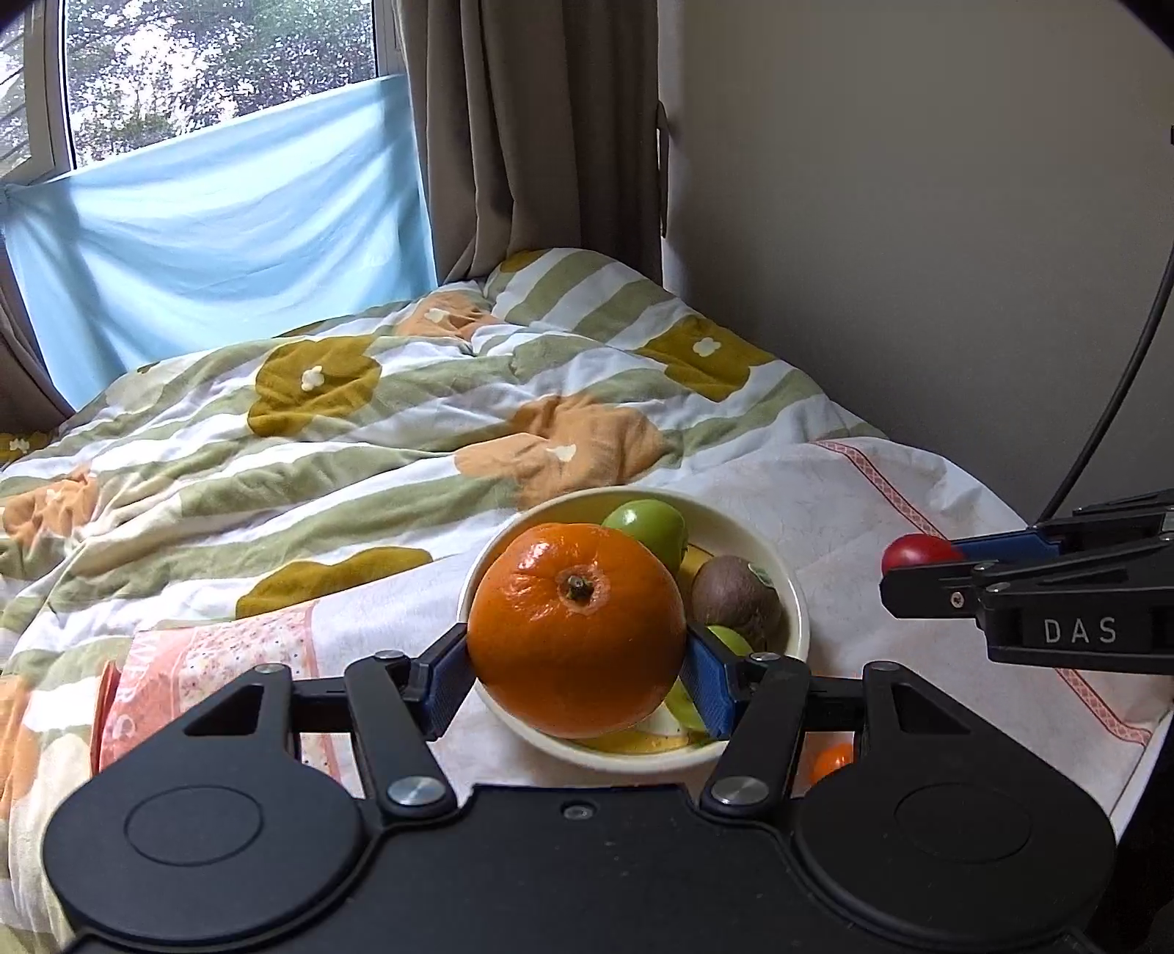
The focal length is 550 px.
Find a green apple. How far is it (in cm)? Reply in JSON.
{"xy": [650, 521], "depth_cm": 32.5}
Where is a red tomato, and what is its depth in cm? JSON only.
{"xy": [915, 548], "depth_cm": 17.1}
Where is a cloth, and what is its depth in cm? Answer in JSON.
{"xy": [532, 100], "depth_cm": 95.6}
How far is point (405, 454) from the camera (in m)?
0.76
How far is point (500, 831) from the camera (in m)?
0.06
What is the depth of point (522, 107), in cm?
95.1
